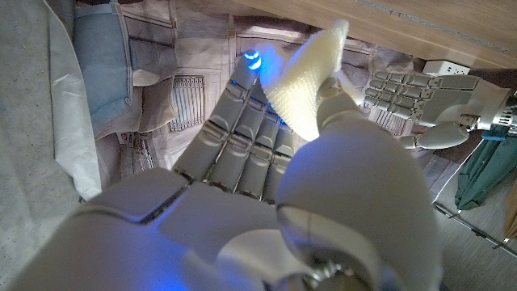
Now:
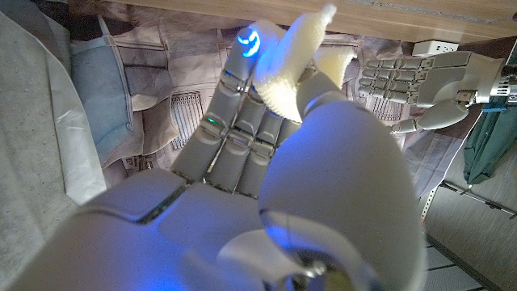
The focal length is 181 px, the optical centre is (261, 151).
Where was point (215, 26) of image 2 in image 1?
[227, 11]
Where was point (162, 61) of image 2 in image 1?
[169, 39]
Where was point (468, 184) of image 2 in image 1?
[458, 209]
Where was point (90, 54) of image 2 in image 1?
[94, 19]
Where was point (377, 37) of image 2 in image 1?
[390, 49]
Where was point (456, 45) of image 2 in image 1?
[467, 69]
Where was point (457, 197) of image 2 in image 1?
[445, 220]
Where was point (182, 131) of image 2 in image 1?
[181, 114]
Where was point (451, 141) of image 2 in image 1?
[448, 164]
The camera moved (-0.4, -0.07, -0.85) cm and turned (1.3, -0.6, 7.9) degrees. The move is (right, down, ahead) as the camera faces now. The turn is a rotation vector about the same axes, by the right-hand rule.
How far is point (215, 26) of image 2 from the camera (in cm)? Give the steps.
Same point in image 1: (227, 11)
Lens distortion: small, but non-square pixels can throw off triangulation
Depth by eye ~ 60.7 cm
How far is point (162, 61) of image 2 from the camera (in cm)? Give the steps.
Same point in image 1: (169, 39)
Lens distortion: small, but non-square pixels can throw off triangulation
Depth by eye ~ 61.0 cm
